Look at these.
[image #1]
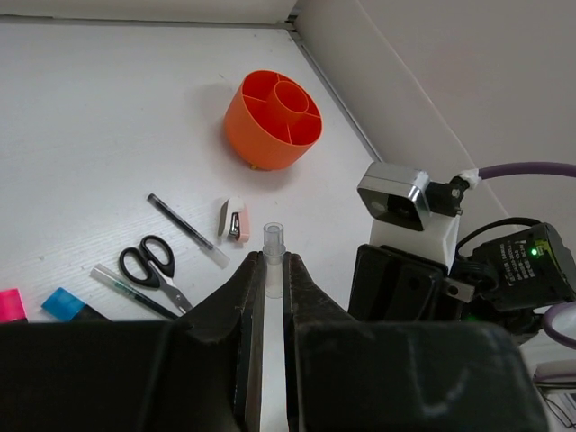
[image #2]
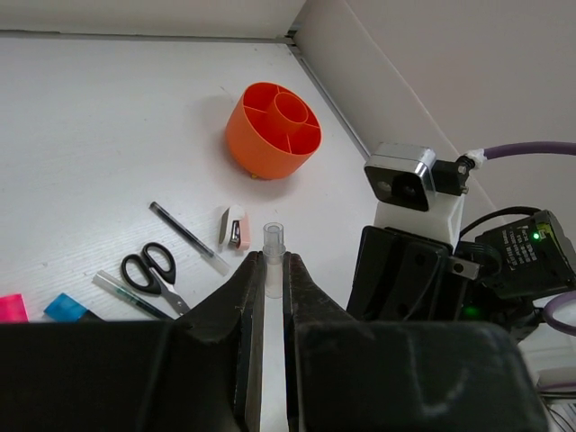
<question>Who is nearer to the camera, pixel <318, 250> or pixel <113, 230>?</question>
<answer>pixel <113, 230></answer>
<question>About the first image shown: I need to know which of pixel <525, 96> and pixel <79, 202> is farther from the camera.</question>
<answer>pixel <525, 96></answer>
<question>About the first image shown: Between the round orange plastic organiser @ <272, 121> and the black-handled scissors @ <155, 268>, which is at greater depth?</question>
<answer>the round orange plastic organiser</answer>
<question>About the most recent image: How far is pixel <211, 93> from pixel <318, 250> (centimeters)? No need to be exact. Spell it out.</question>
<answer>thirty-five centimetres</answer>
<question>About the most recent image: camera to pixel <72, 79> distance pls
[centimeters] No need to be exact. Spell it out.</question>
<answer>fifty-one centimetres</answer>
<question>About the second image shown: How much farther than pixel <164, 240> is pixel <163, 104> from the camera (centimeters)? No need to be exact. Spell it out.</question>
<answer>ten centimetres</answer>
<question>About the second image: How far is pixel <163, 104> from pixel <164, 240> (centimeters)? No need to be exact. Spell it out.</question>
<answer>twenty-four centimetres</answer>
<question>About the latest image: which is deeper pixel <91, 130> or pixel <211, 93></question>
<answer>pixel <211, 93></answer>
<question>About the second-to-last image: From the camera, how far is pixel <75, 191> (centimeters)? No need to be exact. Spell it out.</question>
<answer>forty-three centimetres</answer>
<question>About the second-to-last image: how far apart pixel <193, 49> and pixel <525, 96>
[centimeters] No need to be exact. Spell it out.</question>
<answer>sixty-one centimetres</answer>
